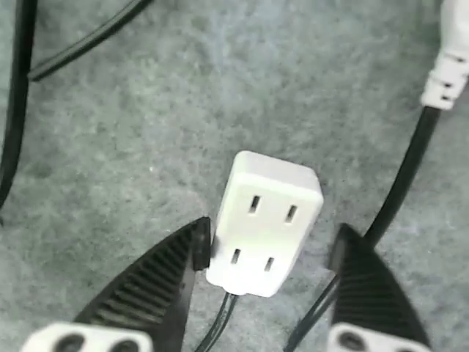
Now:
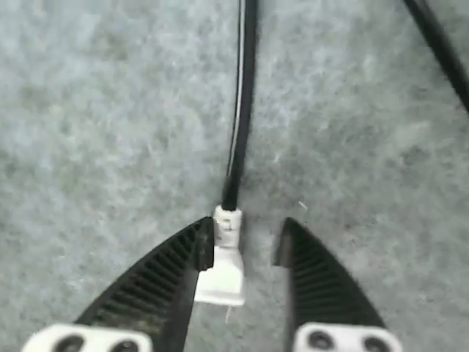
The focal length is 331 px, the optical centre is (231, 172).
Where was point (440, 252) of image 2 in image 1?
out of view
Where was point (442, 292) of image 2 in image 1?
out of view
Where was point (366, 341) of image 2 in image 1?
on the gripper
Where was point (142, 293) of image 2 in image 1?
on the gripper
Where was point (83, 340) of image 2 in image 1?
on the gripper
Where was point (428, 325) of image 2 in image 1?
out of view
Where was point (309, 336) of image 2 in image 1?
on the gripper
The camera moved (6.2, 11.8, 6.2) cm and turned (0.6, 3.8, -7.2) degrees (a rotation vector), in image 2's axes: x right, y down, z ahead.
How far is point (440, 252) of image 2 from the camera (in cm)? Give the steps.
Same point in image 1: out of view, so can't triangulate
Depth ~ 13.5 cm
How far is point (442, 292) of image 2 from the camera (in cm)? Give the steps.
Same point in image 1: out of view, so can't triangulate
Depth ~ 14.5 cm
